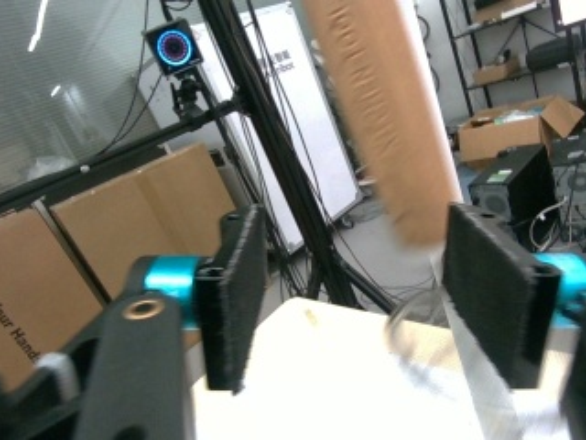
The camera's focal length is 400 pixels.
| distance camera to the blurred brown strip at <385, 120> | 0.14 m |
